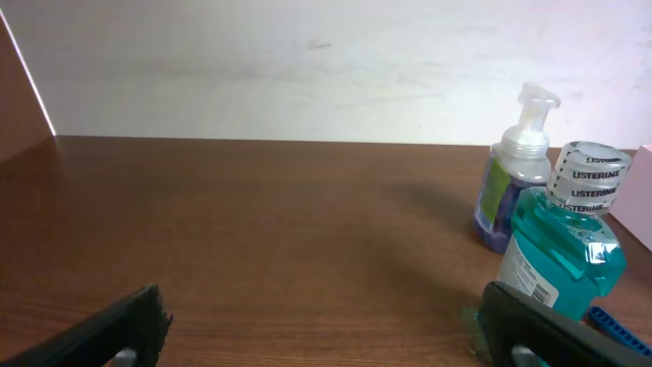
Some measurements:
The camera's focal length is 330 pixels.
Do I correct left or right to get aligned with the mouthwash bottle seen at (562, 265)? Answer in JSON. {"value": "right"}
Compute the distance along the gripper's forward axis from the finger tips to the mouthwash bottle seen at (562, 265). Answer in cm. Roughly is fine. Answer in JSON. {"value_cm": 9}
